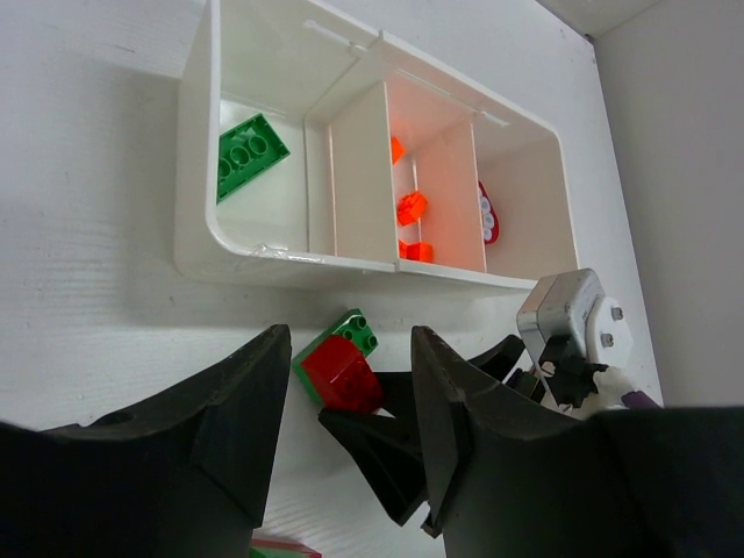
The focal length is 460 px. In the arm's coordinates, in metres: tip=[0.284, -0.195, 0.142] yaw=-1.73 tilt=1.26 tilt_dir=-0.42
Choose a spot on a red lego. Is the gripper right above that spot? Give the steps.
Red lego: at (337, 369)
Spot straight below the gripper: (209, 369)
Offset right in the picture ≈ 0.069 m
Offset up in the picture ≈ 0.002 m
Picture right, in the arm's axes = (cos(yaw), sin(yaw)) = (cos(-1.73), sin(-1.73)) = (-0.159, -0.987)
Picture up, in the arm's axes = (-sin(yaw), cos(yaw)) = (0.987, -0.159)
Move = offset right × picture right + offset up × picture up = 0.069 × (-0.159, -0.987) + 0.002 × (0.987, -0.159) = (-0.009, -0.068) m
New position = tip + move = (0.284, -0.195) + (-0.009, -0.068) = (0.275, -0.263) m
Distance to move = √((-0.009)² + (-0.068)²) = 0.069 m
Lined up (within 0.02 m)? 0.069 ≥ 0.02, so no
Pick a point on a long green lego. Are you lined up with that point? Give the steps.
Long green lego: at (251, 148)
Spot straight below the gripper: (209, 369)
Offset right in the picture ≈ 0.007 m
Offset up in the picture ≈ 0.135 m
Picture right, in the arm's axes = (cos(yaw), sin(yaw)) = (cos(-1.73), sin(-1.73)) = (-0.159, -0.987)
Picture up, in the arm's axes = (-sin(yaw), cos(yaw)) = (0.987, -0.159)
Move = offset right × picture right + offset up × picture up = 0.007 × (-0.159, -0.987) + 0.135 × (0.987, -0.159) = (0.132, -0.028) m
New position = tip + move = (0.284, -0.195) + (0.132, -0.028) = (0.416, -0.223) m
Distance to move = √(0.132² + (-0.028)²) = 0.135 m
Lined up (within 0.02 m)? 0.135 ≥ 0.02, so no
